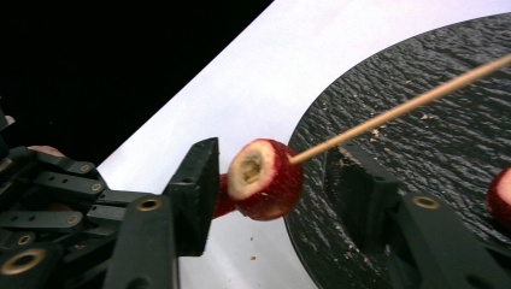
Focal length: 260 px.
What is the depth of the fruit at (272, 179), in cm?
9.4
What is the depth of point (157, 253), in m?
0.05
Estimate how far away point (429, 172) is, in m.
0.14
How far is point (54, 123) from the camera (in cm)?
77.7
